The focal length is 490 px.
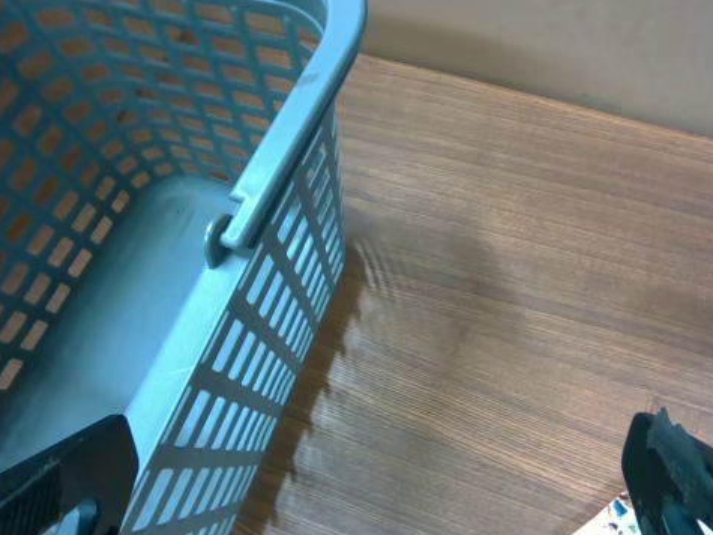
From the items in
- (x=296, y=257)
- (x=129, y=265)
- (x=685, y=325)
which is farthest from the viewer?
(x=129, y=265)

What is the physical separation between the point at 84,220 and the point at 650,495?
0.544 metres

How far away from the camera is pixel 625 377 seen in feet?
1.319

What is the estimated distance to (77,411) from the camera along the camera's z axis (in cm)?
44.6

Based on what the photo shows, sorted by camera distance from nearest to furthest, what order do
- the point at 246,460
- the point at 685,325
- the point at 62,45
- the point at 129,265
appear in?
the point at 246,460 < the point at 62,45 < the point at 685,325 < the point at 129,265

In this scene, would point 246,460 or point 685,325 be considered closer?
point 246,460

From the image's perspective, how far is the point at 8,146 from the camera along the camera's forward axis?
38.3 centimetres

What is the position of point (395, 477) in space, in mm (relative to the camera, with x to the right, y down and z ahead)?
(33, 172, 398)

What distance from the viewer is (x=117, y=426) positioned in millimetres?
92

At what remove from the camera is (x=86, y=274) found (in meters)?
0.491

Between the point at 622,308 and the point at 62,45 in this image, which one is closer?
the point at 62,45

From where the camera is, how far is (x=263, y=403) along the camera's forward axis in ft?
1.077

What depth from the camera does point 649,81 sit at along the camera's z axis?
465 mm

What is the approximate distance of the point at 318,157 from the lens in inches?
10.75

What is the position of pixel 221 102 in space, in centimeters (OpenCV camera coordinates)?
(-10.7, -13.1, 39.3)

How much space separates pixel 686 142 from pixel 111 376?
2.006 feet

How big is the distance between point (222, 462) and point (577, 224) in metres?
0.377

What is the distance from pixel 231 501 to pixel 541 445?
0.799 feet

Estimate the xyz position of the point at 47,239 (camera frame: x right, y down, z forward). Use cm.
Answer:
(-28.7, -2.6, 46.5)

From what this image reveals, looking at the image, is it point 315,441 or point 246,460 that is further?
point 315,441

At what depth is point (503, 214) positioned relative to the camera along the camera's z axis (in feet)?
1.575

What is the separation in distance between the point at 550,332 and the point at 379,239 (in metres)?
0.184

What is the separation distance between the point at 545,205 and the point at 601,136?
10.6cm
